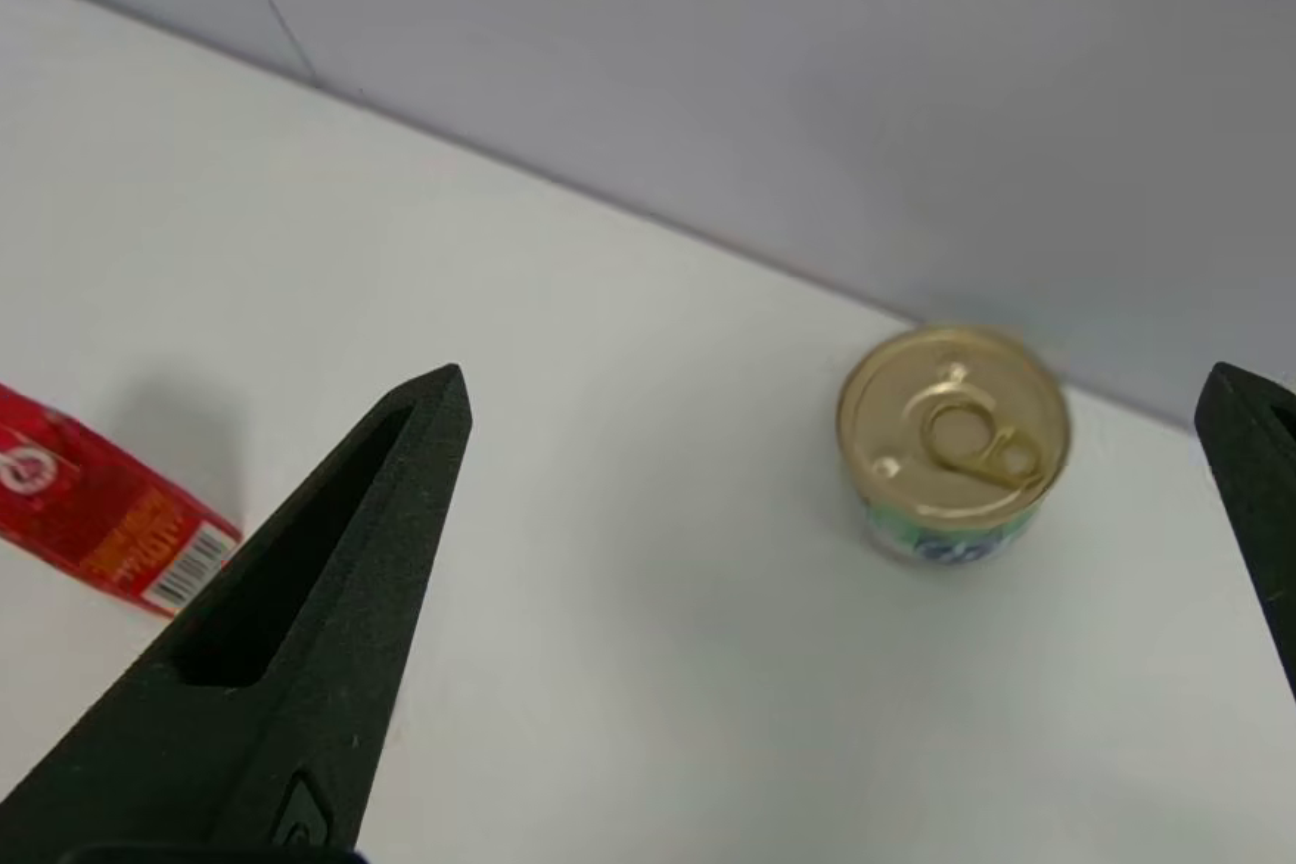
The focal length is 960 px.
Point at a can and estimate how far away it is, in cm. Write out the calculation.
Position in the image: (953, 410)
Endpoints: (920, 329), (994, 553)
Size in pixels = √((994 − 920)² + (553 − 329)²) = 236 px
Actual size ≈ 6.8 cm
Distance from the camera = focal length × actual size / size in pixels = 960 × 6.8 / 236 = 27.7 cm
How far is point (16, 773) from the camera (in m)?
0.292
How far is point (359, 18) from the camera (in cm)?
35.6
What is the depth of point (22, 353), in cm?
36.2
